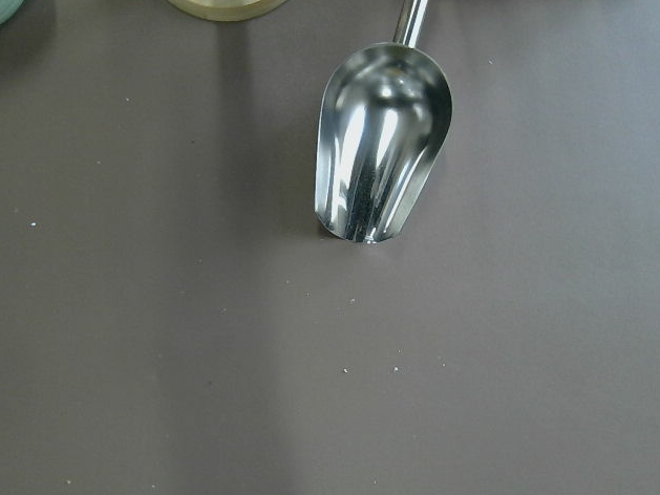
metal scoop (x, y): <381, 154>
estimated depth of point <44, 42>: 40 cm
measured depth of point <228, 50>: 40 cm
